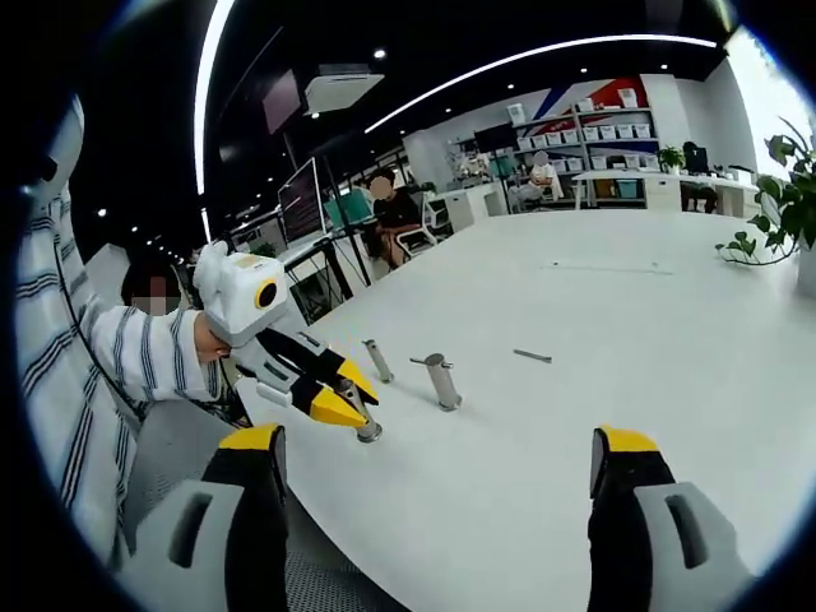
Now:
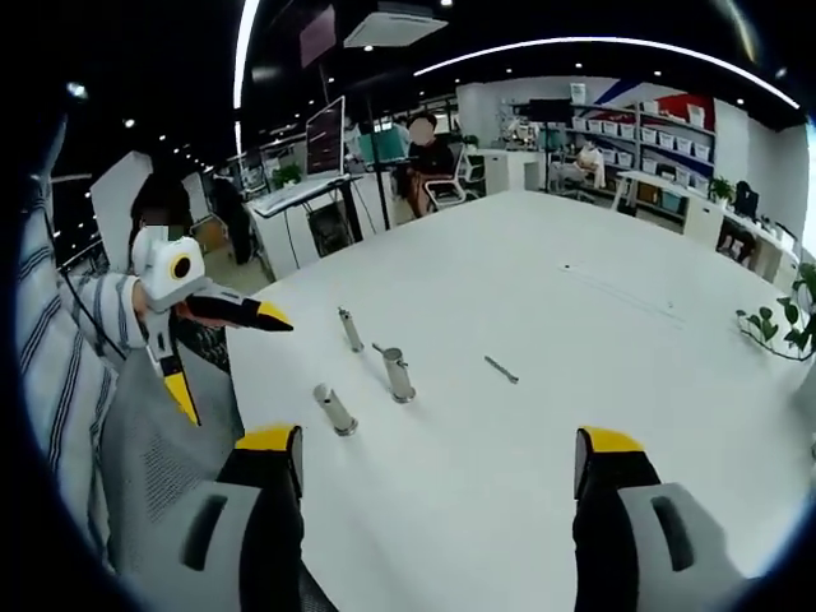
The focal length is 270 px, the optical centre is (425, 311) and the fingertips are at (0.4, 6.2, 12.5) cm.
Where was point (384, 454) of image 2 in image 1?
[451, 460]
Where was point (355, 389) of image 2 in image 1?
[402, 411]
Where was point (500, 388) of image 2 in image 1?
[538, 372]
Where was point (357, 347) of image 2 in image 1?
[388, 378]
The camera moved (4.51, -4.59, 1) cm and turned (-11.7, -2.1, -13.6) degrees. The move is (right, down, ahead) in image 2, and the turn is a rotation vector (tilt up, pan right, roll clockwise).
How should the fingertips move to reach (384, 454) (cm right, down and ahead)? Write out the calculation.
In image 1: (451, 460)
Lens distortion: noticeable, but triangulation still works here
With the camera's turn undone = (451, 460) rotated by (11.7, 2.1, 13.6) degrees = (432, 398)
Parallax in y = 398 - 454 = -56 px
Pixels from centre = 398 - 311 = 87 px
Depth = (focal length * move down - pixels from centre * move ahead) / parallax = (270 * (-4.59) - 87 * 1) / (-56) = (-1239.3 - 87) / (-56) = -1326.3 / (-56) = 23.7 cm
Right of the camera ≈ -4.1 cm
Down from the camera ≈ 14.0 cm
From the fingertips = (right, down, depth) - fingertips = (-4.1, 14.0, 23.7) - (0.4, 6.2, 12.5) = (-4.5, 7.8, 11.2) cm
If I closed now, would that point be between the fingertips? no
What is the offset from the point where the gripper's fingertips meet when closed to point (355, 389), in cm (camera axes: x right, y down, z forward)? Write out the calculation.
In image 1: (402, 411)
Lens distortion: small
With the camera's turn undone = (402, 411) rotated by (11.7, 2.1, 13.6) degrees = (397, 346)
Parallax in y = 346 - 389 = -43 px
Pixels from centre = 346 - 311 = 35 px
Depth = (focal length * move down - pixels from centre * move ahead) / parallax = (270 * (-4.59) - 35 * 1) / (-43) = (-1239.3 - 35) / (-43) = -1274.3 / (-43) = 29.6 cm
Right of the camera ≈ -8.2 cm
Down from the camera ≈ 9.0 cm
From the fingertips = (right, down, depth) - fingertips = (-8.2, 9.0, 29.6) - (0.4, 6.2, 12.5) = (-8.6, 2.8, 17.1) cm
If I closed now, would that point be between the fingertips? no
